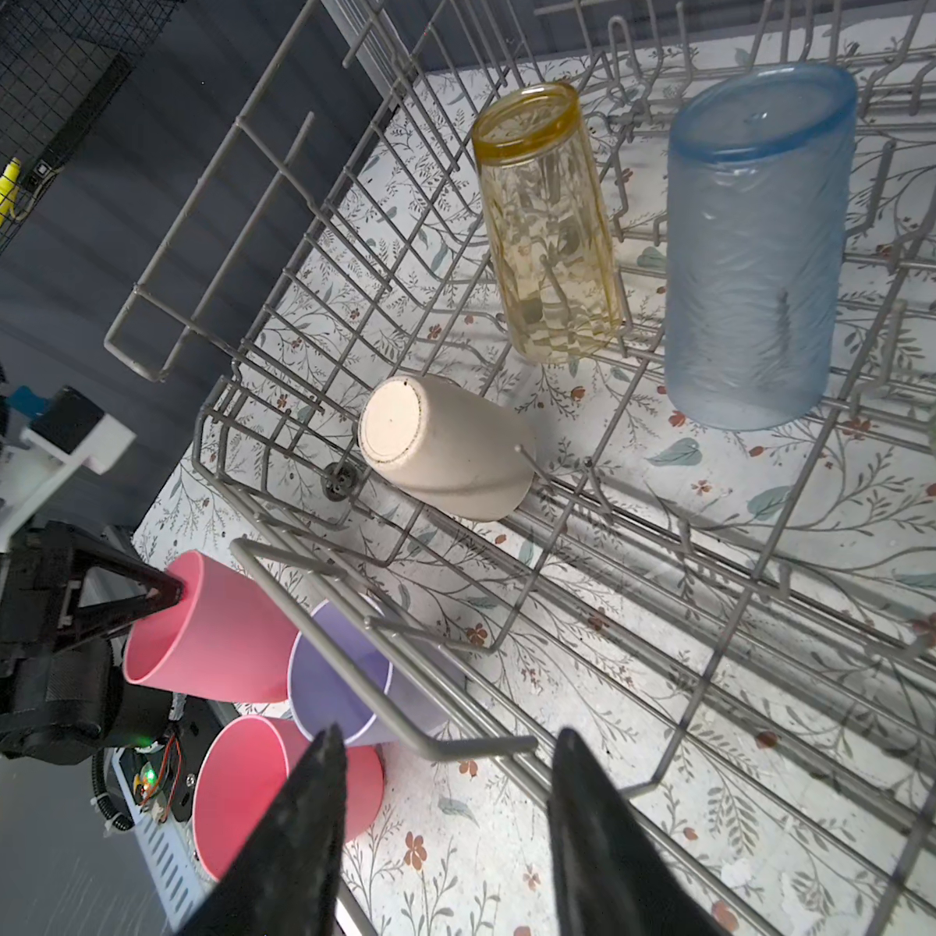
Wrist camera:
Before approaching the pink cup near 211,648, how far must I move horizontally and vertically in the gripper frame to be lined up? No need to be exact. left: 15 cm, down: 16 cm
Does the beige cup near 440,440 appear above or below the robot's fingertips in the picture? above
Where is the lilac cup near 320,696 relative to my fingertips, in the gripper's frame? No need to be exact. left: 8 cm, down: 18 cm, forward: 16 cm
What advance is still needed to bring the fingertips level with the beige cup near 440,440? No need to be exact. approximately 19 cm
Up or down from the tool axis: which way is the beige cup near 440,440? down
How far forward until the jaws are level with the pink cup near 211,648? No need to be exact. approximately 18 cm
